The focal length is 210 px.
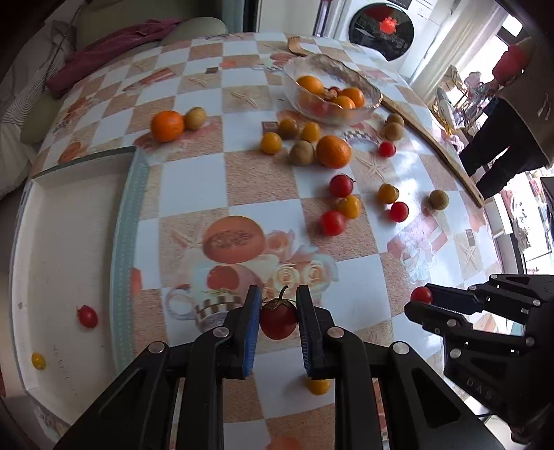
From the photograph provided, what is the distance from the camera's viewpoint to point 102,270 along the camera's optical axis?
0.145m

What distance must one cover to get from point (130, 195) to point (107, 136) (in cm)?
15.4

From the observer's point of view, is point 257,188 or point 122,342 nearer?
point 122,342

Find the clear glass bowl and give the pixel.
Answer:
(372,95)

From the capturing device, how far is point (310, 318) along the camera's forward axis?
0.086 m

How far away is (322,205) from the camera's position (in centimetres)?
19.5

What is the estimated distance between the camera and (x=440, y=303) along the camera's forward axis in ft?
0.431

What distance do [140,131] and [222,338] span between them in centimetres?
26.1

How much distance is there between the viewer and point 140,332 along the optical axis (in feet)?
0.457

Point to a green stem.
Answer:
[282, 293]

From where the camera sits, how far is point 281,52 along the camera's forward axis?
291 mm

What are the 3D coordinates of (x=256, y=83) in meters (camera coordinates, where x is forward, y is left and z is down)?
(0.246, 0.032, -0.216)

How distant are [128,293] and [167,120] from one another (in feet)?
0.555

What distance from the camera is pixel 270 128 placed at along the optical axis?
0.718ft

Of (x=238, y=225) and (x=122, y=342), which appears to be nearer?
(x=122, y=342)

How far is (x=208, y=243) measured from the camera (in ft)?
0.561

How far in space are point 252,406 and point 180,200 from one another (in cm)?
19.1

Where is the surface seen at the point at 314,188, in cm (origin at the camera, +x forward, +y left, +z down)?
(20.0, -3.4, -4.6)

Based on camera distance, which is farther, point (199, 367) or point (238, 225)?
point (238, 225)
